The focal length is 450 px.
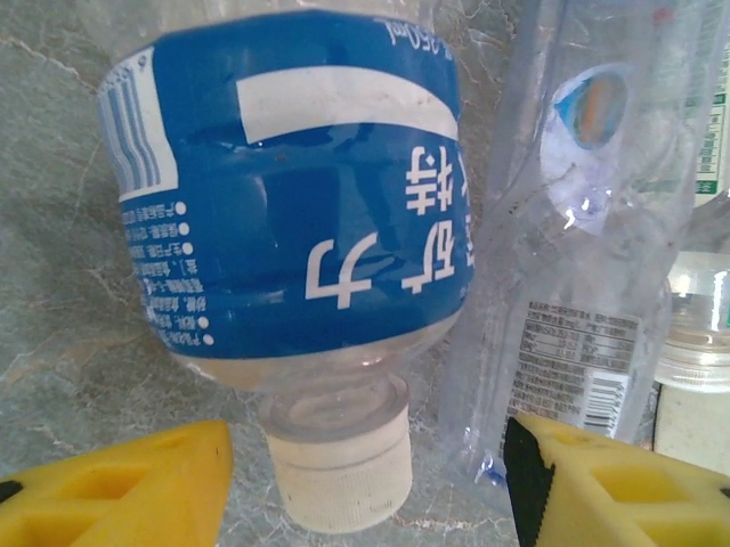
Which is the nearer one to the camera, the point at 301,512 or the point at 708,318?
the point at 301,512

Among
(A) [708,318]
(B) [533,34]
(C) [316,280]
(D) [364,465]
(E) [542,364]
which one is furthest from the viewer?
(A) [708,318]

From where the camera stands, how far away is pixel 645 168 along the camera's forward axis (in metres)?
0.12

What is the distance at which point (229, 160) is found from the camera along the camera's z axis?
57mm

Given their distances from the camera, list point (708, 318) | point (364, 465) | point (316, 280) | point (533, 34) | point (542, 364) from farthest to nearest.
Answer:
point (708, 318)
point (533, 34)
point (542, 364)
point (364, 465)
point (316, 280)

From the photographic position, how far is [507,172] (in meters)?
0.13

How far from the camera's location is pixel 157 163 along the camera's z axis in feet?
0.20

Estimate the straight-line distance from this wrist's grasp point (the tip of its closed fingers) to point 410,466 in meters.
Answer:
0.01

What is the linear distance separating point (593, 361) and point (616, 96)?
2.82 inches

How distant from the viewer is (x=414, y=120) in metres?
0.06

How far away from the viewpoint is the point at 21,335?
3.78 inches

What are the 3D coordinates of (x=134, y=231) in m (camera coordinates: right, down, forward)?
(-0.034, -0.006, 0.068)

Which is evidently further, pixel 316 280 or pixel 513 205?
pixel 513 205

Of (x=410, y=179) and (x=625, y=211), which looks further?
(x=625, y=211)

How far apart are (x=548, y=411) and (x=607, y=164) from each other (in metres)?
0.07

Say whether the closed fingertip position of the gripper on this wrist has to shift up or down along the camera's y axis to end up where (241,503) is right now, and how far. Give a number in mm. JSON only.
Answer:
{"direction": "down", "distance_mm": 28}

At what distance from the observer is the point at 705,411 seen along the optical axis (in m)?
0.20

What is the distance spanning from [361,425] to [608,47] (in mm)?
118

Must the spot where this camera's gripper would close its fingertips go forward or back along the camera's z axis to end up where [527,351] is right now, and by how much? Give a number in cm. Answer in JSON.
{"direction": "forward", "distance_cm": 1.8}

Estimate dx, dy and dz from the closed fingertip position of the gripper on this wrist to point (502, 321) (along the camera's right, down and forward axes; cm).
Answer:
(3.6, -2.2, 2.3)

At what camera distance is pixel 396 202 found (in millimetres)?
62

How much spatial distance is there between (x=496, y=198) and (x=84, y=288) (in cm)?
10.9

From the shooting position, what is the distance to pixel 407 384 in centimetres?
14.5

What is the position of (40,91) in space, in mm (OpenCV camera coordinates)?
(-67, -39, 94)

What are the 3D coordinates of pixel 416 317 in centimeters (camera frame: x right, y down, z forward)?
(0.9, 0.6, 6.7)

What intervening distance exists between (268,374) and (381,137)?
38mm

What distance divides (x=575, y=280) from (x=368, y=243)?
0.07 m
